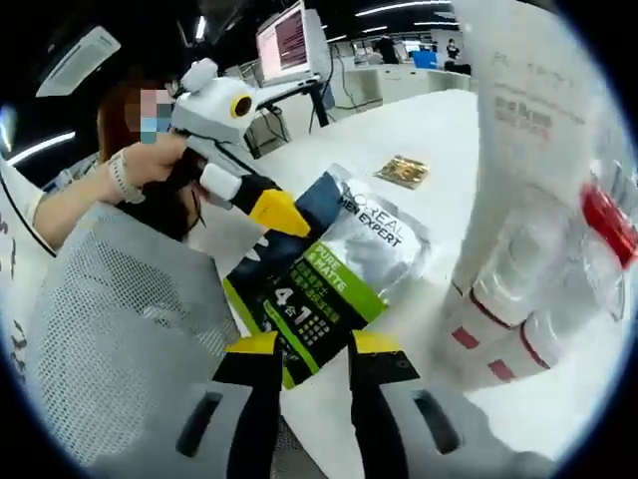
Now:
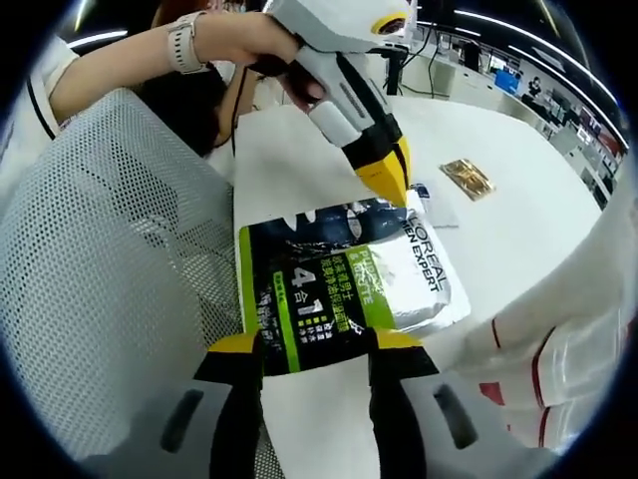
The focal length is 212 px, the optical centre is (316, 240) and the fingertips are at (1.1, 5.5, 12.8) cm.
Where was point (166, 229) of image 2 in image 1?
[171, 310]
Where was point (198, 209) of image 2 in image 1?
[193, 287]
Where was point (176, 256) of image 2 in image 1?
[191, 335]
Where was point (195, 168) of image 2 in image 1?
[178, 252]
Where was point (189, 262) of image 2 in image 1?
[203, 337]
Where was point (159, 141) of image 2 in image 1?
[141, 237]
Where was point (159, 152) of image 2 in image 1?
[144, 247]
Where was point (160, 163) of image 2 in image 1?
[148, 255]
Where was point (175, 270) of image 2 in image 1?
[194, 346]
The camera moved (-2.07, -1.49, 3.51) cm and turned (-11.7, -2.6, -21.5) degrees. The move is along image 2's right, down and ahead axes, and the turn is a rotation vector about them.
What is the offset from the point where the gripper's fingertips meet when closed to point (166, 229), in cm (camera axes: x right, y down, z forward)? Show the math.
Same point in image 1: (171, 310)
Lens distortion: too large to triangulate
Depth ≈ 13.4 cm
Right of the camera ≈ -11.5 cm
Down from the camera ≈ -0.9 cm
From the fingertips = (right, down, depth) - fingertips = (-11.5, -0.9, 13.4) - (1.1, 5.5, 12.8) = (-12.6, -6.4, 0.6) cm
Is that point where the fingertips would close? no
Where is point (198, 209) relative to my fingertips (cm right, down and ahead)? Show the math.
Same point in image 1: (193, 287)
Lens distortion: too large to triangulate
Depth ≈ 17.3 cm
Right of the camera ≈ -10.8 cm
Down from the camera ≈ -2.9 cm
From the fingertips = (right, down, depth) - fingertips = (-10.8, -2.9, 17.3) - (1.1, 5.5, 12.8) = (-11.9, -8.4, 4.5) cm
Is that point where the fingertips would close? no
